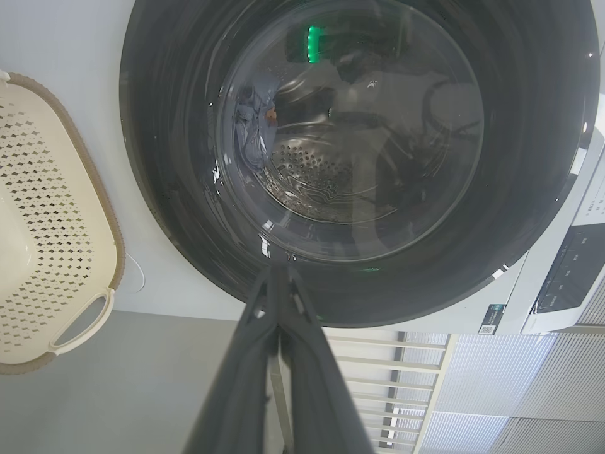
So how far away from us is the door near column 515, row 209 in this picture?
It's roughly 31.7 centimeters from the lens.
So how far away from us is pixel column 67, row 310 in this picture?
It's roughly 37.7 centimeters from the lens.
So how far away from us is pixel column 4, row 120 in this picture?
It's roughly 32.2 centimeters from the lens.
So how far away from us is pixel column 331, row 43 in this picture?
It's roughly 30.9 centimeters from the lens.
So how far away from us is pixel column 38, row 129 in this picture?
It's roughly 33.5 centimeters from the lens.
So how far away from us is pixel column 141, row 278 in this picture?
It's roughly 49.3 centimeters from the lens.
